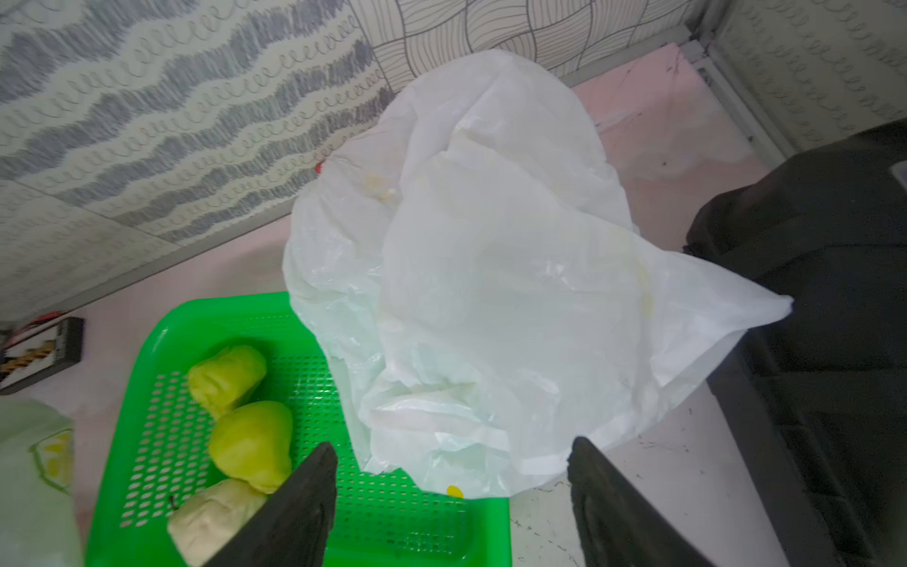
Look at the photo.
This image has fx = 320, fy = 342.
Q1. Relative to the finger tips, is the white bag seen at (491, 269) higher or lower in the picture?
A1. higher

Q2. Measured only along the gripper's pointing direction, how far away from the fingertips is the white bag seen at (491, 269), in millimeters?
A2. 101

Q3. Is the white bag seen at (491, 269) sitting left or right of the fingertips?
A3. right

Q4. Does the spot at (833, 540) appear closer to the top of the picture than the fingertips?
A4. no

